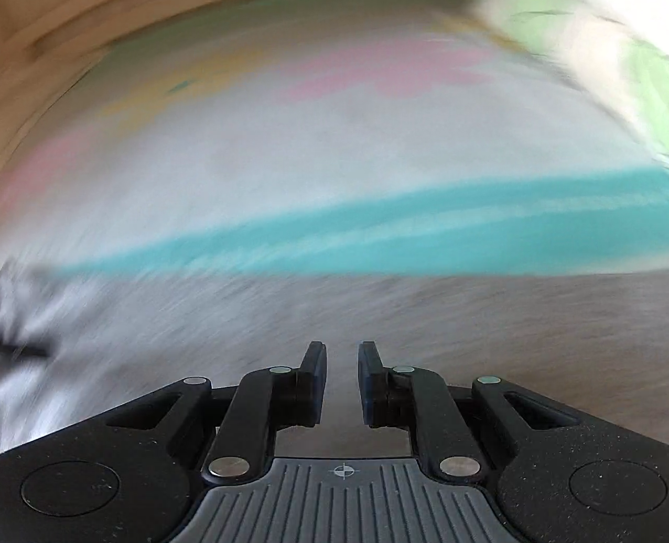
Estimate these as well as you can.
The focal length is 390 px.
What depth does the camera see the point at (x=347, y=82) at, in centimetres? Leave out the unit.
50.7
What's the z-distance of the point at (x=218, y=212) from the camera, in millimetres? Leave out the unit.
366
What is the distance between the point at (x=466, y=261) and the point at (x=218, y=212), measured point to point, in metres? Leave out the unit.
0.233
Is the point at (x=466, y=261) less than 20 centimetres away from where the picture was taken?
no
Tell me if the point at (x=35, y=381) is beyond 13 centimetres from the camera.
yes
